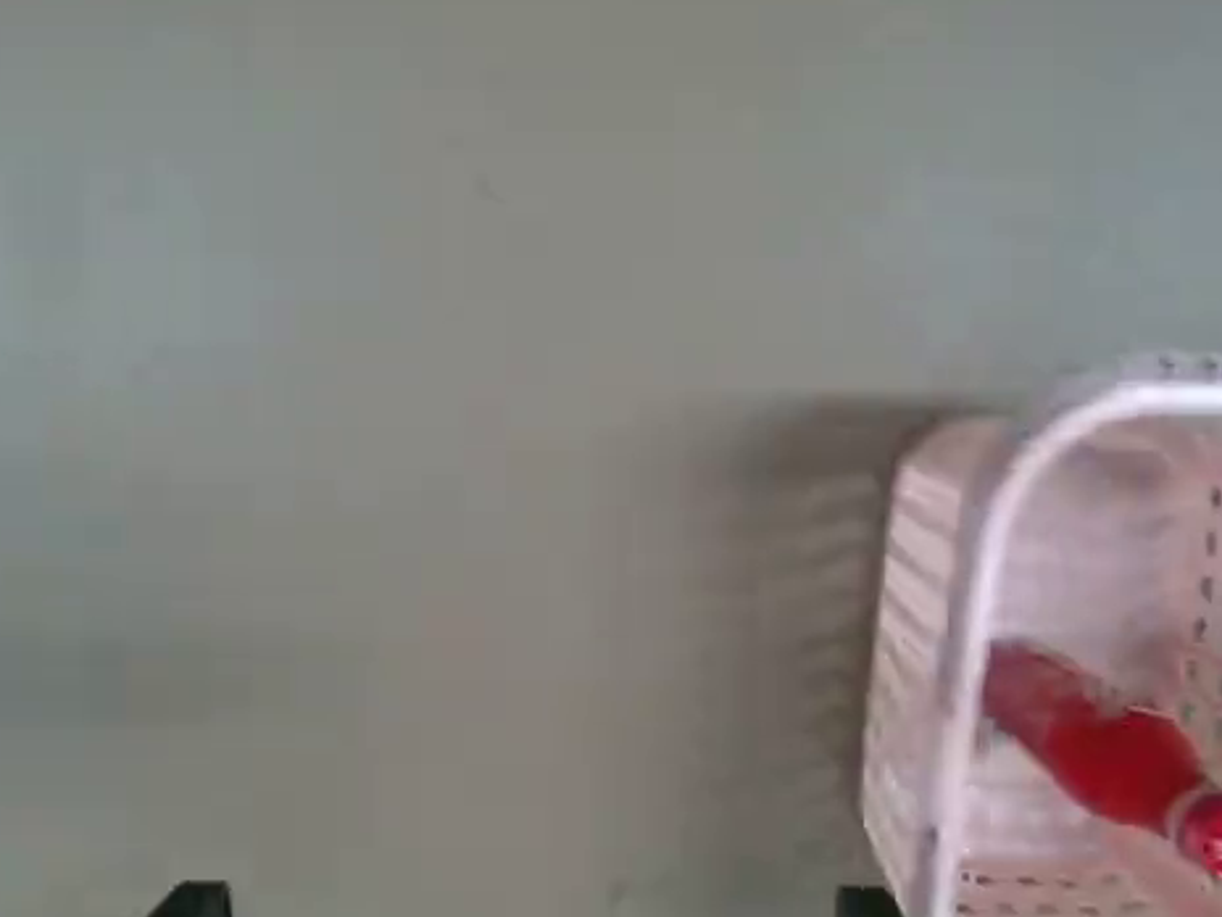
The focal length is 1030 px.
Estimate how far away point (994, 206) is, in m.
0.483
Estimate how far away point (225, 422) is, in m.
0.496
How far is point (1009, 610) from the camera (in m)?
0.520
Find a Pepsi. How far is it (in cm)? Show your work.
Pixel: (1117, 765)
Endpoints: (1096, 815), (1155, 712)
Size in the image = sqrt((1155 - 1096)^2 + (815 - 712)^2) = 119 px
True size ≈ 4.9 cm
Depth = focal length * true size / size in the image = 1030 * 4.9 / 119 = 42.4 cm
